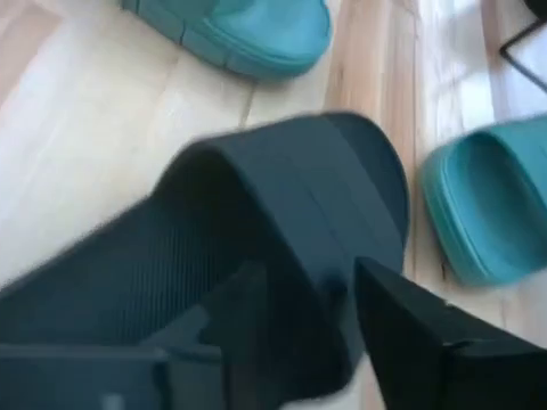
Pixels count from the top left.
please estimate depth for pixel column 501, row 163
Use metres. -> Approximately 0.232 metres.
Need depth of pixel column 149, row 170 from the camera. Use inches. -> Roughly 6.3 inches.
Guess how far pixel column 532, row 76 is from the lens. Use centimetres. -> Maybe 41.8 centimetres.
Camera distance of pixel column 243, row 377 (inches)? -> Maybe 2.8 inches.
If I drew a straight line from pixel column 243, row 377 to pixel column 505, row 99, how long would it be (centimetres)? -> The distance is about 39.9 centimetres.
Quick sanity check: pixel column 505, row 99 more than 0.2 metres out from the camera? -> yes
